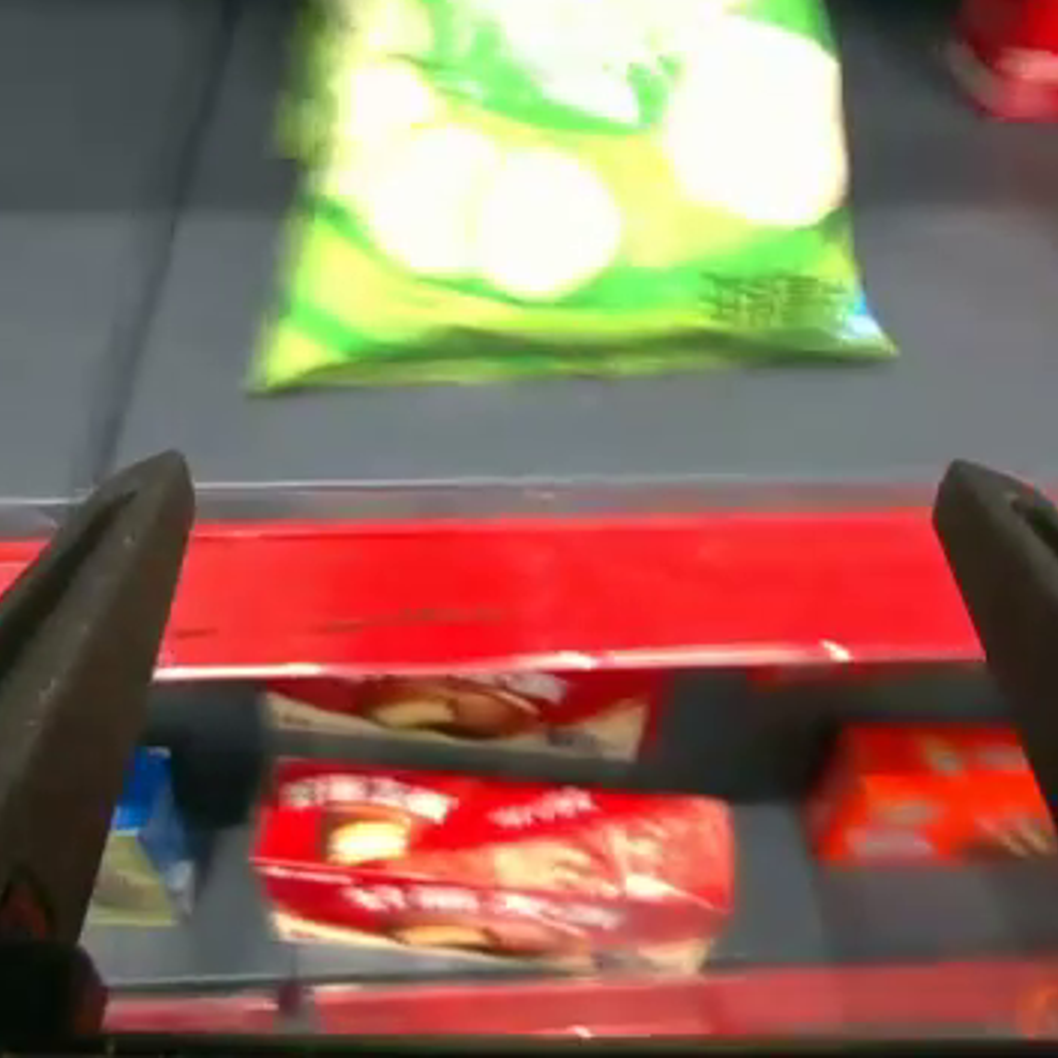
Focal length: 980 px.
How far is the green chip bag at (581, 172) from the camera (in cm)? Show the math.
Actual span ~ 13.7 cm
Edges: (308, 184), (844, 162)
Span in the image = sqrt((844 - 308)**2 + (184 - 162)**2) = 536 px
Depth = focal length * actual span / span in the image = 980 * 13.7 / 536 = 25.0 cm
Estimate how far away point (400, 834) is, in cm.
50.5
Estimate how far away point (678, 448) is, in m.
0.259
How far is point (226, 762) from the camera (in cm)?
63.8
